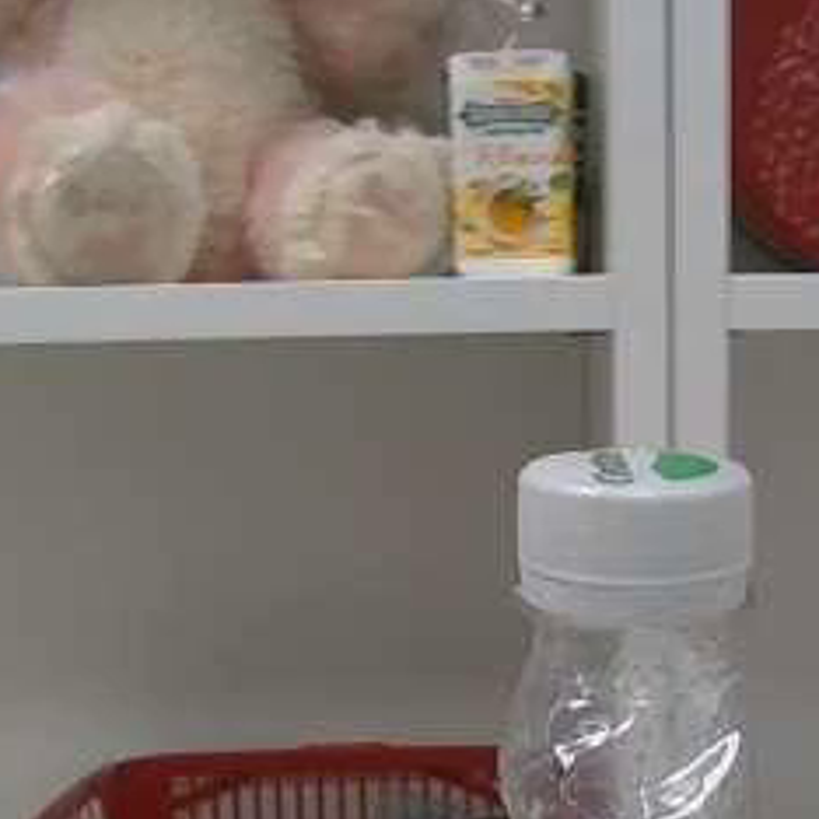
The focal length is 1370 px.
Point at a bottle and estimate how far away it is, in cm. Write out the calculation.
Location: (512, 71)
Edges: (453, 54), (572, 48)
Apparent span = sqrt((572 - 453)^2 + (54 - 48)^2) = 119 px
Real span ≈ 4.2 cm
Depth = focal length * real span / apparent span = 1370 * 4.2 / 119 = 48.4 cm
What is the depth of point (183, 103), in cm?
51.7
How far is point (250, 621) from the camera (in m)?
0.709
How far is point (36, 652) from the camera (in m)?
0.708
